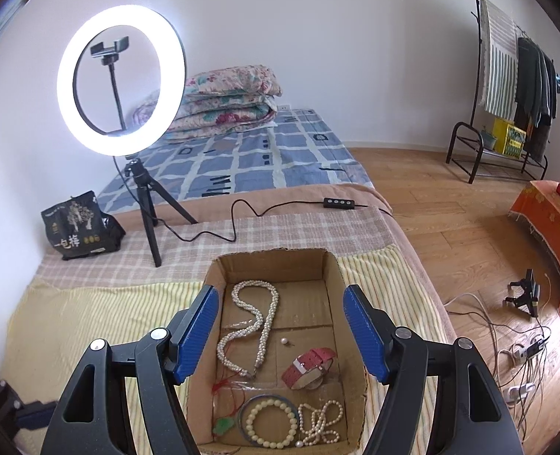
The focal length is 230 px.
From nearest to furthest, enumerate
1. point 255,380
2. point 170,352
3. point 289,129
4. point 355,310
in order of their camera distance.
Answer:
point 170,352 < point 355,310 < point 255,380 < point 289,129

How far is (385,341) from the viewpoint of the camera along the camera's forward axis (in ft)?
0.23

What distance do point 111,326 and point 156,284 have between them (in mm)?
120

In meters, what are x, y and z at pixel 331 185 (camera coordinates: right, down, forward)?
(0.131, -0.106, 0.559)

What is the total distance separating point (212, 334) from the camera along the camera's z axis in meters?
0.26

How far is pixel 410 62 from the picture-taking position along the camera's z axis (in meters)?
1.11

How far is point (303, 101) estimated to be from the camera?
1.36 m

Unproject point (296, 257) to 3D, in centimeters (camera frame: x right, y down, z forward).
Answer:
(2.2, 4.2, 31.5)

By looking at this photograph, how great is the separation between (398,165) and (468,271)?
907 mm

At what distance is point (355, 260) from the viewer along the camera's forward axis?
361 mm

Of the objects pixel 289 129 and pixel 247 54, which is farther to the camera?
pixel 247 54

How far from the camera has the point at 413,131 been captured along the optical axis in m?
1.47

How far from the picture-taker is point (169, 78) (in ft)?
0.74

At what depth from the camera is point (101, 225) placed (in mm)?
385

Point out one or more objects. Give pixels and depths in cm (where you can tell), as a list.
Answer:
- shallow cardboard box [337,275]: 28.2 cm
- cream bead bracelet [270,422]
- small pearl strand [322,422]
- black bag [79,227]
- long pearl necklace [274,303]
- tripod [146,197]: 36.6 cm

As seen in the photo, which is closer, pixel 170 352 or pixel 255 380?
pixel 170 352

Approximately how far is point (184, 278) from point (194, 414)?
239 mm

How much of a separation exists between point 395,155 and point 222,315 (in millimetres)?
1641
